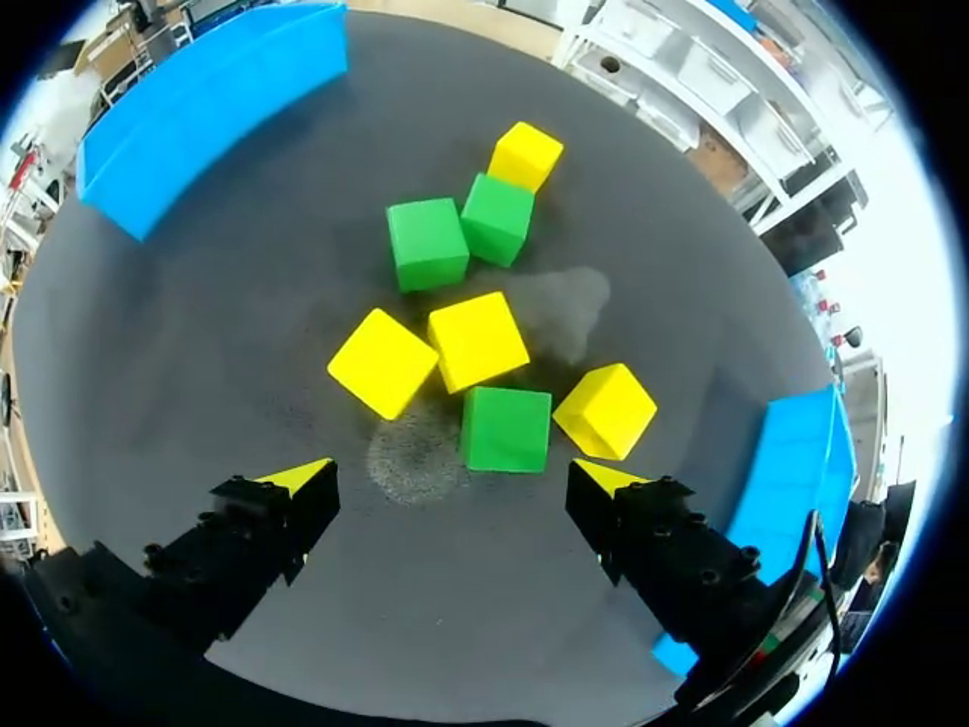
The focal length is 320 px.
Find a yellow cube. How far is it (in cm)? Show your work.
Pixel: (382, 362)
Opposite edges: (350, 337), (417, 390)
Size in the image = √((417 - 350)² + (390 - 337)²) = 85 px
Real size ≈ 3.0 cm
Distance = focal length × real size / size in the image = 320 × 3.0 / 85 = 11.3 cm
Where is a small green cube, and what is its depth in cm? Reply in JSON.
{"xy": [495, 215], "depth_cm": 12.9}
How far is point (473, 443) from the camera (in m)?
0.11
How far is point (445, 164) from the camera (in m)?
0.17
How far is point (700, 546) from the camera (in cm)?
4.7
